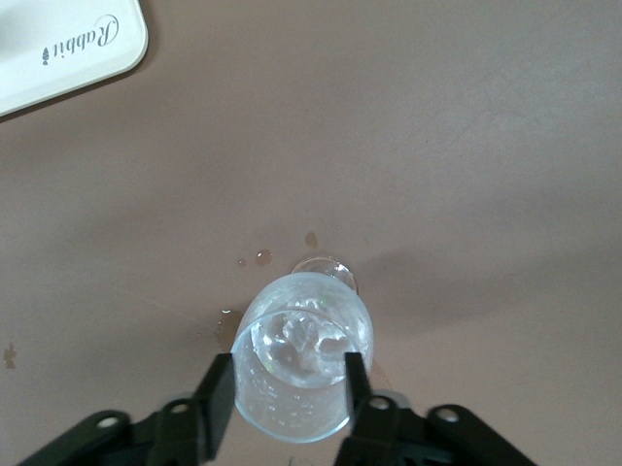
Input: I'm aiming for the wet stain @ 229,320: left or right from here?
Output: From what I can see, left.
Input: In the direction the gripper is pointing, how far off is the wet stain @ 229,320?
Output: It's 210 millimeters.
